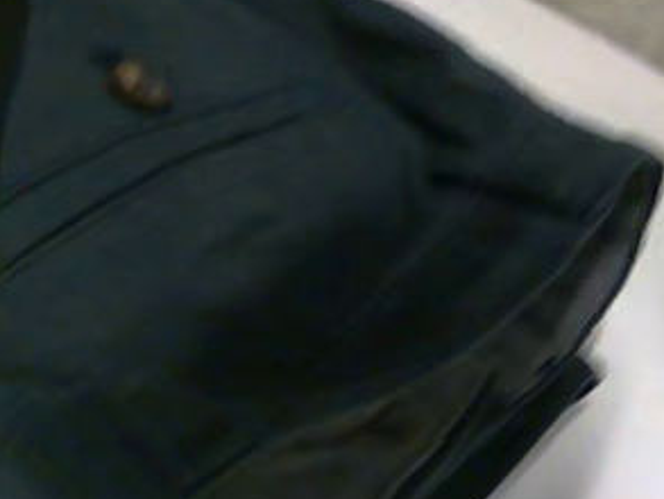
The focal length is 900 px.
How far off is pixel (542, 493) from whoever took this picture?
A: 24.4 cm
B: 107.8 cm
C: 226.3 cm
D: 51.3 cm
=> A
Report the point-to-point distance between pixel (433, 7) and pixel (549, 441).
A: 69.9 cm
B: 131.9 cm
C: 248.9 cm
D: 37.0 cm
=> D
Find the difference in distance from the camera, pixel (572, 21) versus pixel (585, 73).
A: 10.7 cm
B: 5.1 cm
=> A
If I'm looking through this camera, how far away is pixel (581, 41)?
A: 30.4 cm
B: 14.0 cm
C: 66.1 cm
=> C
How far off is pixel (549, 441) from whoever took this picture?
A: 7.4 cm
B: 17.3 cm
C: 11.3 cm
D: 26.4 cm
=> D
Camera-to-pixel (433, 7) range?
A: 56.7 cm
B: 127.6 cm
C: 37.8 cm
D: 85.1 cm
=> A
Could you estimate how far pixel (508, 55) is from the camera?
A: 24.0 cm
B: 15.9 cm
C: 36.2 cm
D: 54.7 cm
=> D
